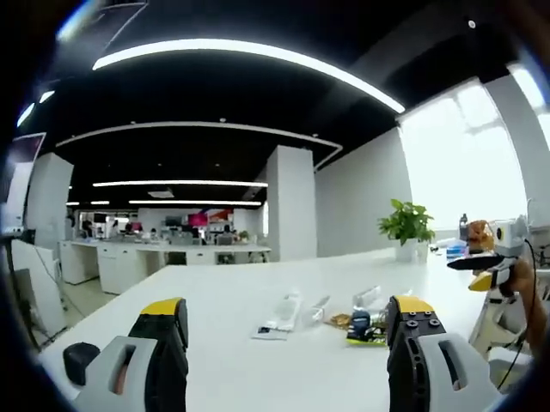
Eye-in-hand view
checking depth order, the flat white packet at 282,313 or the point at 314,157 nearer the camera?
flat white packet at 282,313
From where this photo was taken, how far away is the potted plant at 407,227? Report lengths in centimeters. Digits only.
85
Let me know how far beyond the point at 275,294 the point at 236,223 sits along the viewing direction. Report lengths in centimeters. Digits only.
452
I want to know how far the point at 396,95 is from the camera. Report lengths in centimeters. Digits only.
177
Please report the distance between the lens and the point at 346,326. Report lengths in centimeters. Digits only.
29
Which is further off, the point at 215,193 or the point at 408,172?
point at 215,193
